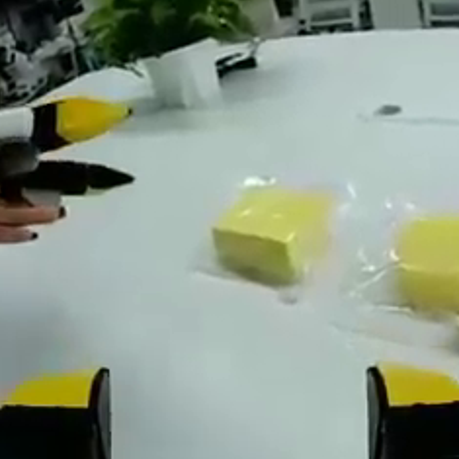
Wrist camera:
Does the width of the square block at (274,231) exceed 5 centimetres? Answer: yes
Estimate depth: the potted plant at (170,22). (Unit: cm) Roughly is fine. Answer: That's 74 centimetres.
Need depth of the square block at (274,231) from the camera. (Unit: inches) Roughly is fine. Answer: Approximately 13 inches.
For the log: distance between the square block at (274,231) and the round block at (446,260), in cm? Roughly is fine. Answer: Looks like 14 centimetres.
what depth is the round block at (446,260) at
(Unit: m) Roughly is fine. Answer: 0.26 metres, roughly.
